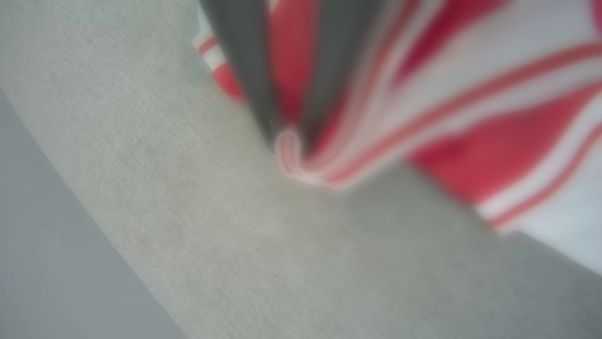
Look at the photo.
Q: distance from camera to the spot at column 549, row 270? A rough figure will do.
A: around 80 mm
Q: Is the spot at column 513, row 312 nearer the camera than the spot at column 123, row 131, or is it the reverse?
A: the spot at column 513, row 312
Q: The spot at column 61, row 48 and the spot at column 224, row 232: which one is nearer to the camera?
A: the spot at column 224, row 232
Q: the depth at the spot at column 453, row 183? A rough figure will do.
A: around 89 mm
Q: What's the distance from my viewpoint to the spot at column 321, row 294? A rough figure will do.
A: around 100 mm
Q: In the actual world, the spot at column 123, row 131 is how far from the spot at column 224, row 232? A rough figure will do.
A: around 84 mm
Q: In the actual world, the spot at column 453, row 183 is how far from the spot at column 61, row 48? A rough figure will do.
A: around 238 mm
